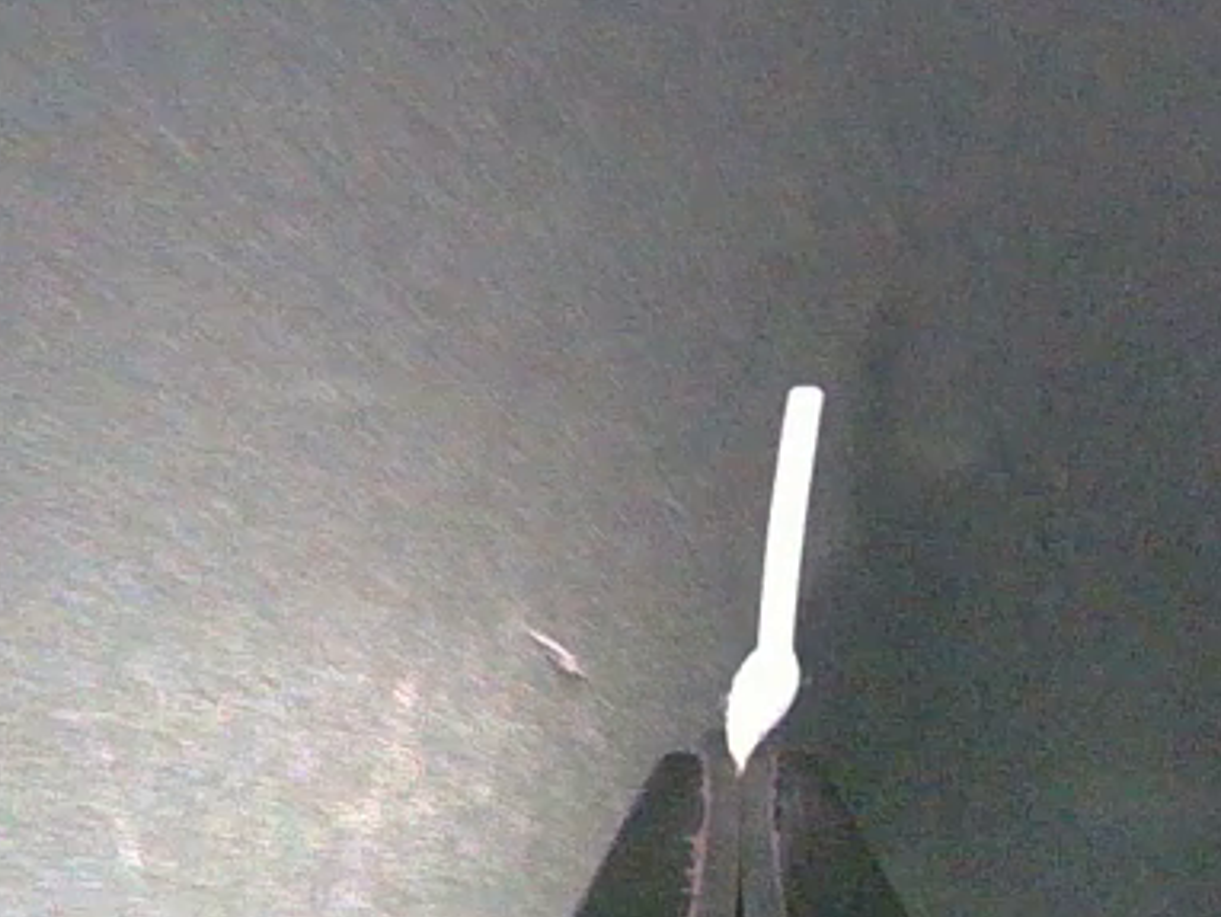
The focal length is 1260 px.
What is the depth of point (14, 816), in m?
0.118
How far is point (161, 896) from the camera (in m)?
0.117
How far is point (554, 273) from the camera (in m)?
0.102
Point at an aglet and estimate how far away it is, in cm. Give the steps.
Position in the image: (787, 493)
Endpoints: (749, 757), (822, 390)
Size in pixels = √((822 - 749)² + (757 - 390)²) = 374 px
Real size ≈ 3.1 cm
Depth = focal length × real size / size in pixels = 1260 × 3.1 / 374 = 10.4 cm
